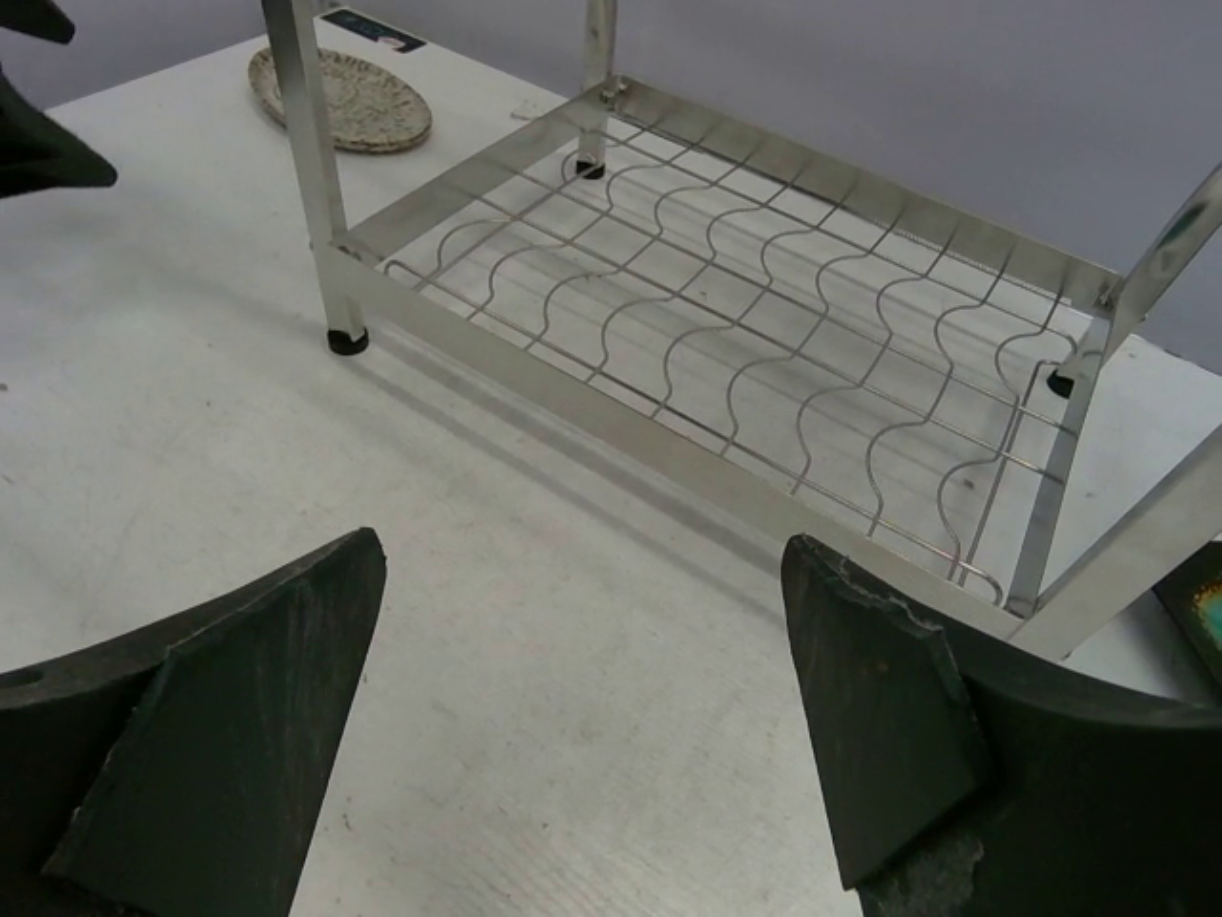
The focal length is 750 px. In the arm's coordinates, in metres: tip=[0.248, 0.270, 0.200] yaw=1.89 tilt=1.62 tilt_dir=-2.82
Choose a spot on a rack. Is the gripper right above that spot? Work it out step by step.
Rack: at (833, 352)
Going straight down, the gripper lands at: (551, 832)
Offset right in the picture ≈ 0.165 m
Offset up in the picture ≈ 0.292 m
Picture right, in the arm's axes = (cos(yaw), sin(yaw)) = (cos(1.89), sin(1.89)) = (-0.314, 0.949)
Picture up, in the arm's axes = (-sin(yaw), cos(yaw)) = (-0.949, -0.314)
Move = offset right * picture right + offset up * picture up = 0.165 * (-0.314, 0.949) + 0.292 * (-0.949, -0.314) = (-0.329, 0.065) m
New position = tip + move = (0.248, 0.270) + (-0.329, 0.065) = (-0.081, 0.335) m
Distance to move = sqrt((-0.329)^2 + 0.065^2) = 0.335 m
Lined up (within 0.02 m)? 0.335 >= 0.02, so no
